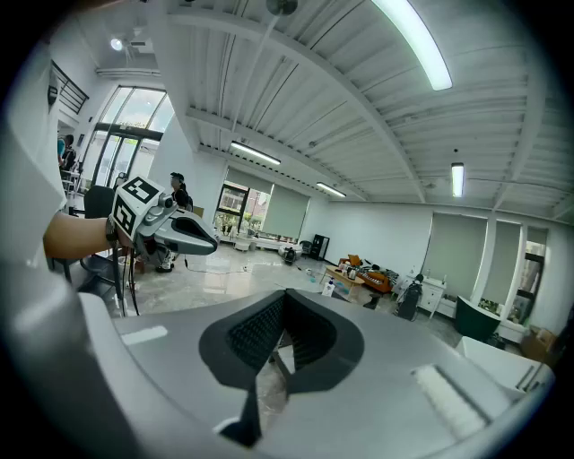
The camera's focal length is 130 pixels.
Question: please estimate depth for the spot at (230, 205)
(a) 24.5ft
(b) 15.1ft
Answer: (b) 15.1ft

Question: What's the length of the vector from the spot at (192, 249) to the spot at (230, 205)?
(a) 28.4ft
(b) 91.3ft
(c) 51.0ft
(d) 15.9ft
Answer: (d) 15.9ft

Question: Now find how far the spot at (212, 266) is from the spot at (246, 157).
(a) 11.3ft
(b) 24.3ft
Answer: (a) 11.3ft

Question: How far is the spot at (192, 271) from where the picture was taken?
(a) 7.0ft
(b) 4.4ft
Answer: (a) 7.0ft

Question: How far into the scene is the spot at (212, 266), counting from the camera?
(a) 8.5ft
(b) 76.7ft
(c) 17.7ft
(d) 36.8ft
Answer: (a) 8.5ft

Question: Can you tell me which is farther away, the spot at (358, 223) or the spot at (192, 249)?
(a) the spot at (192, 249)
(b) the spot at (358, 223)
Answer: (b) the spot at (358, 223)

Question: what depth is the spot at (188, 174) at
(a) 11.9ft
(b) 7.9ft
Answer: (a) 11.9ft

Question: Say the depth of the spot at (246, 157).
(a) 13.3ft
(b) 6.5ft
Answer: (a) 13.3ft

